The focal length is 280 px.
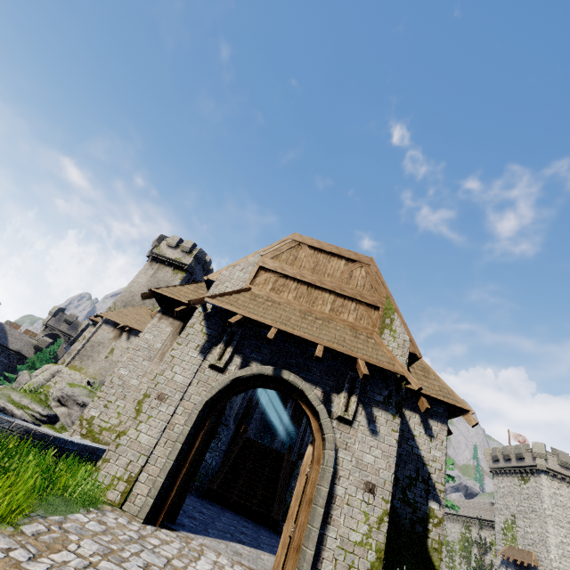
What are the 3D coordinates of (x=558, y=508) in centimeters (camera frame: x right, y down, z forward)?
(3420, 2786, 3559)

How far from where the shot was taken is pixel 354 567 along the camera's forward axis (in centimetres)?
571

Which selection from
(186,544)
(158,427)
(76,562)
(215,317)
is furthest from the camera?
(215,317)

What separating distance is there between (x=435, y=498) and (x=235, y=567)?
6.72 meters

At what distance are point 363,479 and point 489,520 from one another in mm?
60855

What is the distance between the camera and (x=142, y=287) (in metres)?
36.7

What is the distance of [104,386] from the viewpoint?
10.1 metres

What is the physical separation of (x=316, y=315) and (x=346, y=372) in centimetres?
190

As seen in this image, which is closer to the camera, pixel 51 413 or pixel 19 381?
pixel 51 413

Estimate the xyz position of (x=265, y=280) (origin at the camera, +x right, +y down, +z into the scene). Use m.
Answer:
(-0.65, -0.17, 9.60)

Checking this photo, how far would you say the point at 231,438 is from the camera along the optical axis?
1636 cm

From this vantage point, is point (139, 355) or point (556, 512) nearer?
point (139, 355)

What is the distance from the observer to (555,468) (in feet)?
123

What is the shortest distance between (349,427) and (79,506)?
566 centimetres

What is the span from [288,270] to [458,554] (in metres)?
70.8

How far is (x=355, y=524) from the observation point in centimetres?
610

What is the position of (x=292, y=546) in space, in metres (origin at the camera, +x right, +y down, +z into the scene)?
(0.16, 5.41, 5.89)

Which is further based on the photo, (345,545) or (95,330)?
(95,330)

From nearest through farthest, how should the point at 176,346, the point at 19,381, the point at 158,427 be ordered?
the point at 158,427 → the point at 176,346 → the point at 19,381

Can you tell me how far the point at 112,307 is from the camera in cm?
3475

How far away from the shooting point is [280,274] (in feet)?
32.0

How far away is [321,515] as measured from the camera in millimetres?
5969

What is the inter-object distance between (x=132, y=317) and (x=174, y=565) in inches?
1215
